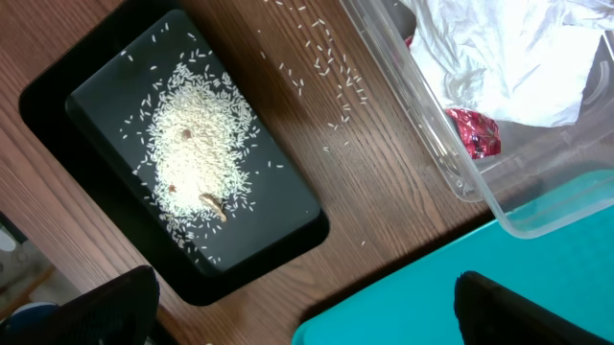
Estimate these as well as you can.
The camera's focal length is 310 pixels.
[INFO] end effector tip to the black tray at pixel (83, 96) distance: 334 millimetres
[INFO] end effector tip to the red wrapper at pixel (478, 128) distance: 254 millimetres
